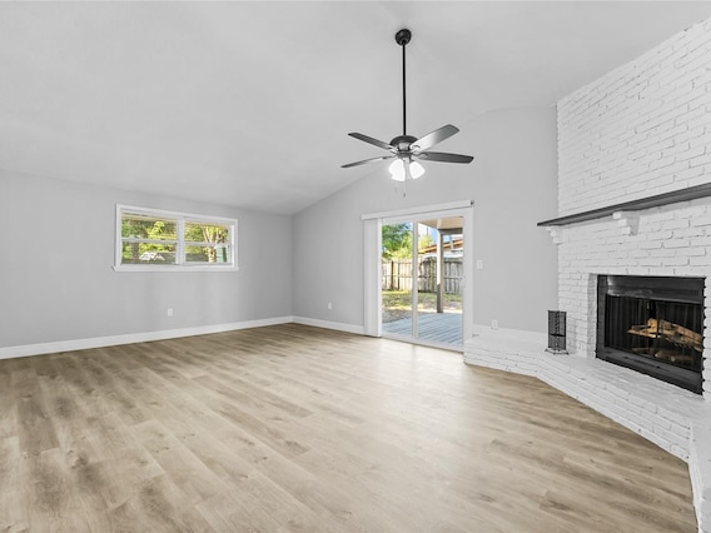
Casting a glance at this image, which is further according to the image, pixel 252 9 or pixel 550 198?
pixel 550 198

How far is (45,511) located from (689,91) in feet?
15.7

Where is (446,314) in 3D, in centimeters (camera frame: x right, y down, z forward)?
(145, 77, 574)

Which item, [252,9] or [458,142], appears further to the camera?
[458,142]

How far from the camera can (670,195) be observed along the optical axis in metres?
2.48

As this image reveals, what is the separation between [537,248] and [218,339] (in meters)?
4.87

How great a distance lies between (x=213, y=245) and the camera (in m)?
6.68

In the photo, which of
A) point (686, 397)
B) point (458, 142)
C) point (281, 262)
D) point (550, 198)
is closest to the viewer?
point (686, 397)

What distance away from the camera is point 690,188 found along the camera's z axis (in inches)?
93.0

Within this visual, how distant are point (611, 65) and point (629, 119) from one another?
547 millimetres

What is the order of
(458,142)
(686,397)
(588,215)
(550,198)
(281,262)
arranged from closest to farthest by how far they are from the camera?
(686,397)
(588,215)
(550,198)
(458,142)
(281,262)

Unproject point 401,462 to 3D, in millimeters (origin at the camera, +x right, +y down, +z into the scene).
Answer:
(279, 1184, 2195)

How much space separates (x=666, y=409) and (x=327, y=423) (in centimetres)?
233

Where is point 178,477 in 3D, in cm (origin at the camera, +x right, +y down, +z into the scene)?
(-99, 118, 208)

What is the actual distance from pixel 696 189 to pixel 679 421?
4.93 feet

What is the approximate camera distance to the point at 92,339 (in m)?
5.29

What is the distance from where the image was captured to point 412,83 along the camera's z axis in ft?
12.8

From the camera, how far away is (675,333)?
2.92 metres

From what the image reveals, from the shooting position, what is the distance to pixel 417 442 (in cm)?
244

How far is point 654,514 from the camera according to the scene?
1.69 meters

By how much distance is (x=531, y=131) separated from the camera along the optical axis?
14.1 ft

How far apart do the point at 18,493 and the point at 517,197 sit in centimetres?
495
